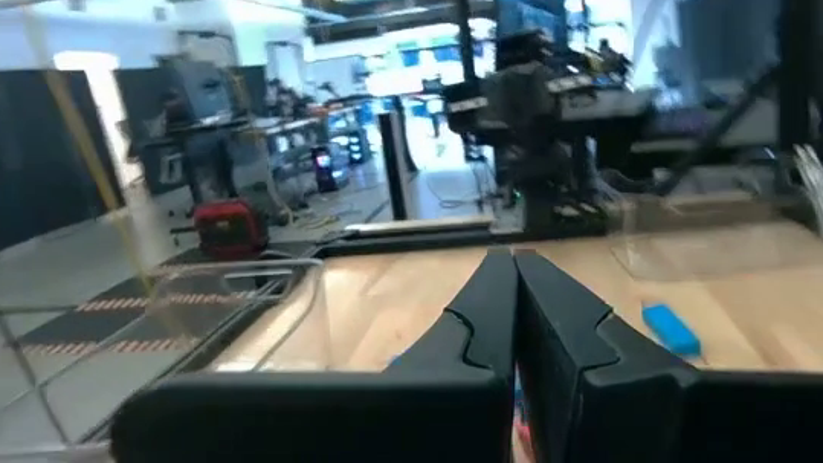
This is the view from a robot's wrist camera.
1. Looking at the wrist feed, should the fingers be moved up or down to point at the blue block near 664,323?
Down.
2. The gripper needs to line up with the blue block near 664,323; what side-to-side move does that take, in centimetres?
Right 17.4 cm.
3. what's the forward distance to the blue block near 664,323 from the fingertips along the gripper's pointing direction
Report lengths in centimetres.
~29.6 cm.
